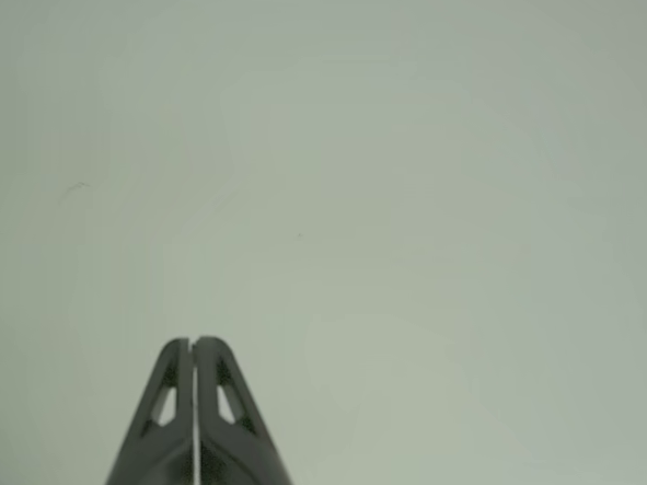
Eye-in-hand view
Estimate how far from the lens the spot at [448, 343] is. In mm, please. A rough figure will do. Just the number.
697
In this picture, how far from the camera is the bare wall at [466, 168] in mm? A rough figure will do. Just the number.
611
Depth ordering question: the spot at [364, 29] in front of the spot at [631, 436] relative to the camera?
yes
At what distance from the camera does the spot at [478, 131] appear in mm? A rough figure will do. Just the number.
598
